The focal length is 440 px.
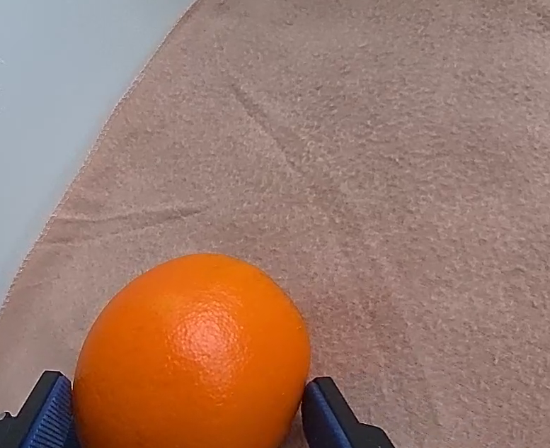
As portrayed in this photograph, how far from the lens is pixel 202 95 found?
0.688ft

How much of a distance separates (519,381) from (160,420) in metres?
0.097

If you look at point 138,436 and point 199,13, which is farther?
point 199,13

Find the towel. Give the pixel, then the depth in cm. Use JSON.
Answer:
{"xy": [463, 142], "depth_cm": 13.9}

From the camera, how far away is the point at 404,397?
115 millimetres

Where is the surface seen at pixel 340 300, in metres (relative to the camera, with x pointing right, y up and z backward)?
(0.021, -0.024, -0.137)

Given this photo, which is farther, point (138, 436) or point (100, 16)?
point (100, 16)

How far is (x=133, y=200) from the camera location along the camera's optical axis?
201 mm

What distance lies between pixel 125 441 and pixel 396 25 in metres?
0.184

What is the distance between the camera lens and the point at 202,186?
7.30 inches

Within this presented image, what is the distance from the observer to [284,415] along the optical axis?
10.2 cm

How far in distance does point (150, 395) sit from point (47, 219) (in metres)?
0.166

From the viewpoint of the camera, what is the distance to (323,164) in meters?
0.162

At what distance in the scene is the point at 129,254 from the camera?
0.616 ft

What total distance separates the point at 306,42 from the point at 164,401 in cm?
16.9

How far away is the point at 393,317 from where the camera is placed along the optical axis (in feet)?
0.417

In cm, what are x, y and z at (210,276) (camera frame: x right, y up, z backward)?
(-1.6, -1.3, -10.5)

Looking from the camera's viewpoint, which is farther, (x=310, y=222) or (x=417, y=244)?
(x=310, y=222)
